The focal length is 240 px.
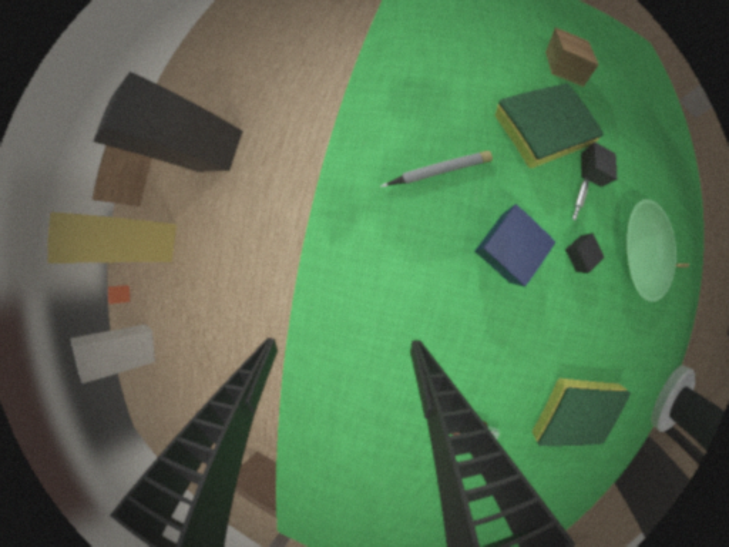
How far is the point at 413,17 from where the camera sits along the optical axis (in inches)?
6.79

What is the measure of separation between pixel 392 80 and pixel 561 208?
20.1 centimetres

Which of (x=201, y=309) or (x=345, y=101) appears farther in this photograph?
(x=201, y=309)

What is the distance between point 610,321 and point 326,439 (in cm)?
31.7

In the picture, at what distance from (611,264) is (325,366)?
292mm

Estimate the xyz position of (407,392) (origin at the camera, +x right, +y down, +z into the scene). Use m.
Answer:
(0.039, 0.107, 0.195)

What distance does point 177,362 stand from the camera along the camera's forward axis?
150.4cm

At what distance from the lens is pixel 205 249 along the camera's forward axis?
1.298 metres

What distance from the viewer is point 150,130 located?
642mm

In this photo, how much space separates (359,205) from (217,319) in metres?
1.462

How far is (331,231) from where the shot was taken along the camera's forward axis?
21.0 cm

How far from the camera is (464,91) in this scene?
16.8cm

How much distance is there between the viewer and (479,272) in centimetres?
17.5

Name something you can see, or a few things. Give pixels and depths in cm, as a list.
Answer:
- cube (584,252): 12.8 cm
- pen (442,168): 17.2 cm
- plug (581,197): 13.6 cm
- block (516,247): 13.2 cm
- sponge (580,412): 12.4 cm
- bowl (634,251): 12.1 cm

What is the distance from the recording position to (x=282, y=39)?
3.678ft

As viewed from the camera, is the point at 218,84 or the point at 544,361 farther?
the point at 218,84

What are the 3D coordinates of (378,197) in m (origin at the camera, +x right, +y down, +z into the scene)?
(0.011, -0.065, 0.197)

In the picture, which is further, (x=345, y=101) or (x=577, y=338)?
(x=345, y=101)
